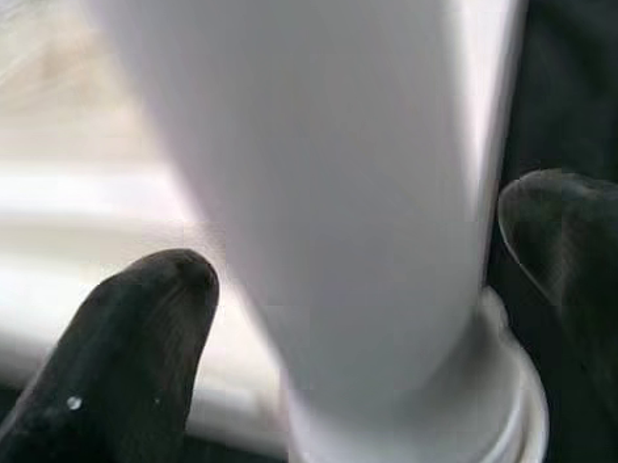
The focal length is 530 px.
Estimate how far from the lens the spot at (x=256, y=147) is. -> approx. 6.6 cm
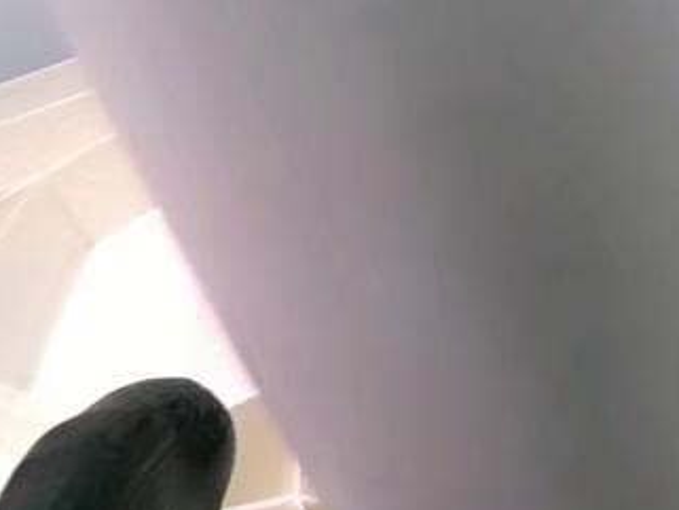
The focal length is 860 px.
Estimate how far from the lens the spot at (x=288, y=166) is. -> approx. 5.1 cm
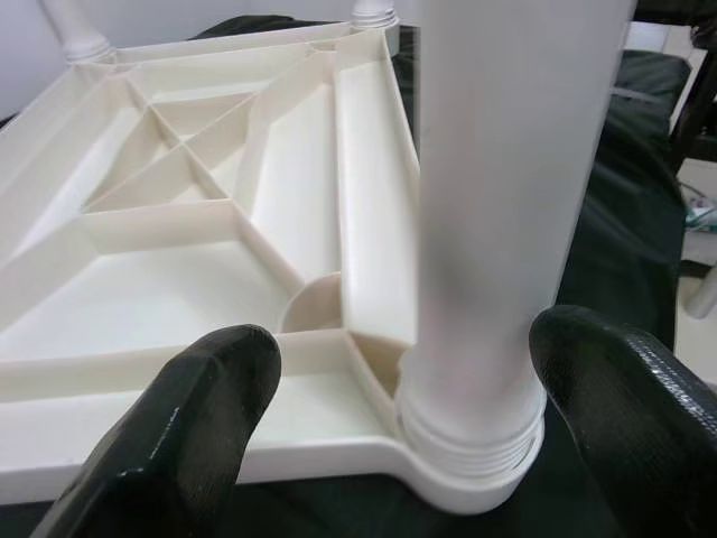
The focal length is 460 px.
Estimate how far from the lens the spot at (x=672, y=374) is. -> approx. 6.6 cm
